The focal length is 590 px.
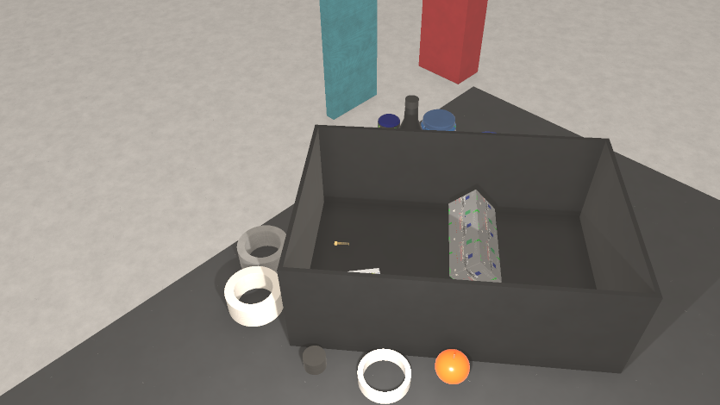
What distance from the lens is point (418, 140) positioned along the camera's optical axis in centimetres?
123.2

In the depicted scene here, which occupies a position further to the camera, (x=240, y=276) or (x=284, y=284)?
(x=240, y=276)

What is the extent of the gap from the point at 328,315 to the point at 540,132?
856mm

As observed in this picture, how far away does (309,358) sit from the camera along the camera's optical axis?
3.443 ft

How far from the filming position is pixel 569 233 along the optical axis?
51.20 inches

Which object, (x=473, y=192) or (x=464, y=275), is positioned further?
(x=473, y=192)

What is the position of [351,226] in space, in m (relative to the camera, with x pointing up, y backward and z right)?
(-0.053, -1.324, -0.020)

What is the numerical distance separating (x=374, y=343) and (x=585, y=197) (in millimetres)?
582

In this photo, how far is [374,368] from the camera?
1068mm

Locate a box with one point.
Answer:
(473, 239)

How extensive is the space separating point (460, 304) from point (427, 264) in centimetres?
27.8

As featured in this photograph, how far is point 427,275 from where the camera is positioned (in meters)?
1.22

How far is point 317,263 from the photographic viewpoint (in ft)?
4.09

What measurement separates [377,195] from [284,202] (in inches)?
50.72

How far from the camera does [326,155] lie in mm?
1285

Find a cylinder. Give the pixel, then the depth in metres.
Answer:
[314,360], 1.047 metres

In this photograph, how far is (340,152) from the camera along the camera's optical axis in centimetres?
127.4

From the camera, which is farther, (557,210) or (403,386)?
(557,210)

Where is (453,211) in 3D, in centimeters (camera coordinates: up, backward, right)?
(-1.9, -126.4, 20.1)
